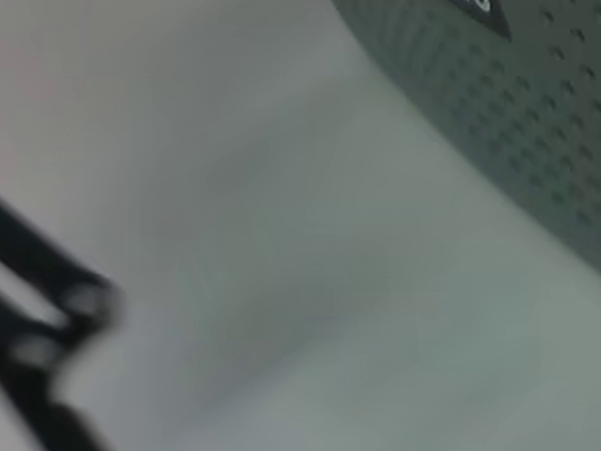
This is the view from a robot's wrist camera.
Operator: What's the range from the camera to the spot at 268,377?
1. 74.2 centimetres
2. 37.4 centimetres
3. 18.9 centimetres
4. 147.0 centimetres
Robot: 2.
Operator: Give me the direct distance from the spot at 398,71 to the spot at 305,258.
1. 7.0 centimetres
2. 12.0 centimetres
3. 4.1 centimetres
Robot: 1.
Operator: How far back from the lens is the spot at 552,244?
1. 22.7 centimetres
2. 58.4 centimetres
3. 36.4 centimetres
Robot: 3.
Operator: How far from the camera would you say the spot at 392,398 is?
1. 24.0 centimetres
2. 35.0 centimetres
3. 51.1 centimetres
4. 74.4 centimetres
Robot: 2.
Operator: depth from camera for the spot at 398,71
1. 153.6 centimetres
2. 41.5 centimetres
3. 79.8 centimetres
Robot: 2.
Operator: What's the depth to the spot at 546,241?
1. 77.4 centimetres
2. 36.5 centimetres
3. 346.8 centimetres
4. 163.8 centimetres
Robot: 2.
Operator: How far away from the viewer does the spot at 527,246 sit?
1. 63.7 centimetres
2. 36.7 centimetres
Robot: 2.
